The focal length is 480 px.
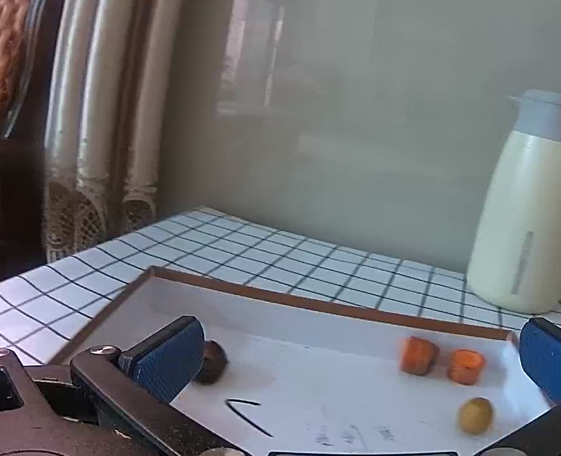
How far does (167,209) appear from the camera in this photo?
85.1cm

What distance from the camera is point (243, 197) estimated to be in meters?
0.790

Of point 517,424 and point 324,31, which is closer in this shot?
point 517,424

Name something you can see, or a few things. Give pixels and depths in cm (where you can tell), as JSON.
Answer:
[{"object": "yellowish-green fruit", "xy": [475, 415], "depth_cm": 31.5}, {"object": "dark round fruit", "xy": [211, 361]}, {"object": "shallow brown-rimmed white tray", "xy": [300, 306], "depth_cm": 41.5}, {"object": "grey lid", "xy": [554, 118], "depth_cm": 48.9}]

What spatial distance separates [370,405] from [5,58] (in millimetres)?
845

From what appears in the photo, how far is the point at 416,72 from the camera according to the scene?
2.131 feet

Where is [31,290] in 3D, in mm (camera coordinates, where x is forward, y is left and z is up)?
(431, 249, -63)

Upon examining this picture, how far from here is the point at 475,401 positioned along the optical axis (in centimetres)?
32.2

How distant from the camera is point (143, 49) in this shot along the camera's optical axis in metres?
0.712

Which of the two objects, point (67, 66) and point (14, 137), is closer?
point (67, 66)

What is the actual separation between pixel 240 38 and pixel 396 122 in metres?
0.291

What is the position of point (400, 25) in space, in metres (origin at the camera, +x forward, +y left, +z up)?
(0.644, -0.168, 0.296)

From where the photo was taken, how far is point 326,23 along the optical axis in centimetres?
68.6

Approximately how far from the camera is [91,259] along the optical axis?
0.527 m

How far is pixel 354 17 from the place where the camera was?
66.7 cm

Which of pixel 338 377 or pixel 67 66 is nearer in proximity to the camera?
pixel 338 377

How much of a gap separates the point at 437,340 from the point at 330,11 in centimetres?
51.6

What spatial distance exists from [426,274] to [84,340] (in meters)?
0.474
